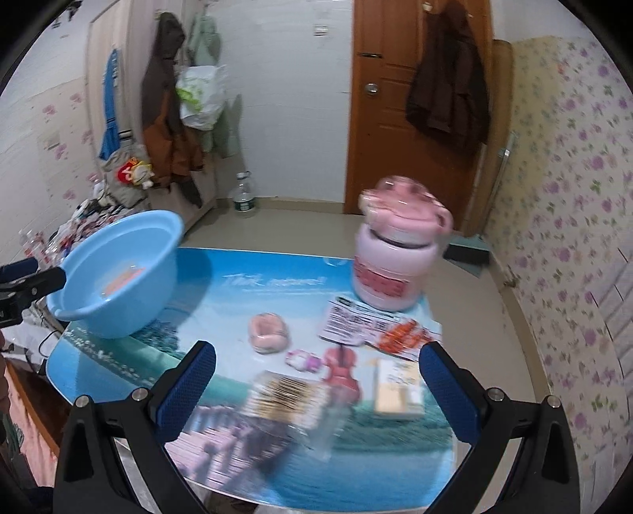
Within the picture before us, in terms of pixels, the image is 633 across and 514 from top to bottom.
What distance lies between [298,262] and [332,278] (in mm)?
66

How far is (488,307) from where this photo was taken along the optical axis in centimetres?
101.3

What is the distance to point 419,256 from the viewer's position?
0.25 m

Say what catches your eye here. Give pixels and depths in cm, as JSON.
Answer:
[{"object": "light blue basin", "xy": [118, 276], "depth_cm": 33.3}, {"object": "pink-white trinket", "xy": [302, 360], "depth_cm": 23.5}, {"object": "big pink bottle", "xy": [395, 257], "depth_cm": 25.6}, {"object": "yellow card pack", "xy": [397, 388], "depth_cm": 20.5}, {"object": "printed snack packet", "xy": [372, 325], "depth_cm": 28.8}, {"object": "pink round case", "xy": [269, 330], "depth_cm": 25.4}]

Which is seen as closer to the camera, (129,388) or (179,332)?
(129,388)

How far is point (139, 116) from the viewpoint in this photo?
2.387 feet

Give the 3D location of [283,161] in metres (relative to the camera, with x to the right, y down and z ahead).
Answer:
(-0.230, -0.745, 1.524)

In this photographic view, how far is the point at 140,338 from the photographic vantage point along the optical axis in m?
0.26

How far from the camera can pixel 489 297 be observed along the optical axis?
1.06 meters

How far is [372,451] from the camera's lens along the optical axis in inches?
6.80

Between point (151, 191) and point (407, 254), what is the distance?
128.0 centimetres

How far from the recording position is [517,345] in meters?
0.82

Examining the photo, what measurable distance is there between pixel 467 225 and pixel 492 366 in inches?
41.93

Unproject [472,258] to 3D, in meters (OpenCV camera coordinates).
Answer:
(0.922, -0.069, 1.230)

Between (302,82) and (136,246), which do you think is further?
(302,82)

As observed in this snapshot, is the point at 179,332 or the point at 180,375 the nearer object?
the point at 180,375

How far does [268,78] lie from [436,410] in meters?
1.71

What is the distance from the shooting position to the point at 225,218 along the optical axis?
165.4cm
